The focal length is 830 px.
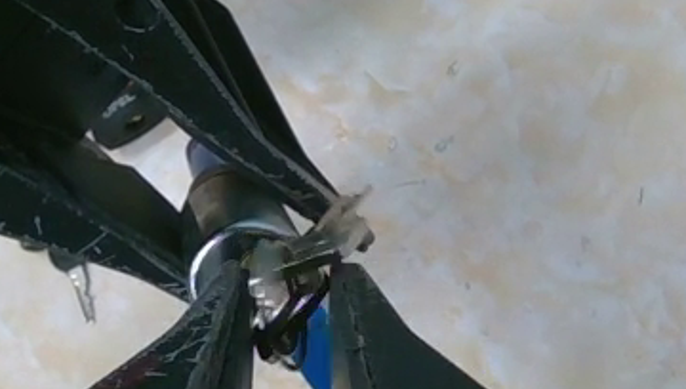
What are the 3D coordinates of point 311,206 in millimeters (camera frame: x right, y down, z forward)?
(-7, 3, 191)

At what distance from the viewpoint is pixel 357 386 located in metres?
0.095

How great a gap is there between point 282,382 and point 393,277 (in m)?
0.073

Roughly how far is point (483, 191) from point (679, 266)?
3.51 inches

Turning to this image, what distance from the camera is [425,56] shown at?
0.408 metres

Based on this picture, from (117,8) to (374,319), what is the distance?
8.5 cm

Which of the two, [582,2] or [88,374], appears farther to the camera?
[88,374]

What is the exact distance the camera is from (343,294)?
122 millimetres

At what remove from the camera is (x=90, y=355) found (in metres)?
0.431

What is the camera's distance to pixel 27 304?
0.450 meters

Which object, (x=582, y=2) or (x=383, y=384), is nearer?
(x=383, y=384)

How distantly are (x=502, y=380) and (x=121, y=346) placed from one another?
0.639ft

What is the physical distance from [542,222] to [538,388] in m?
0.072

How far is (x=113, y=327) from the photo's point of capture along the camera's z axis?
43.1cm

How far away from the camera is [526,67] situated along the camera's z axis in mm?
391

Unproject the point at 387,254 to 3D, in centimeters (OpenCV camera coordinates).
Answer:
(2.1, 2.8, 39.2)

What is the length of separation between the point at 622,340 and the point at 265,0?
24.9 cm

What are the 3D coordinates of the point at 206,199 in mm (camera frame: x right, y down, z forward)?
(-31, 1, 184)

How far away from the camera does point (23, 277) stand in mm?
455

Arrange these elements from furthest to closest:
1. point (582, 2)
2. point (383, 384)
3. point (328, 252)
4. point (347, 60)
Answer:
point (347, 60) → point (582, 2) → point (328, 252) → point (383, 384)

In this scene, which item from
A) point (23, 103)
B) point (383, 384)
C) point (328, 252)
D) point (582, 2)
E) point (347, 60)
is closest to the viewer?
point (383, 384)

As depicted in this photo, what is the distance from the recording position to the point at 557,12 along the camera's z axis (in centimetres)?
39.2

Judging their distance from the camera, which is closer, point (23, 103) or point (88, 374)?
point (23, 103)
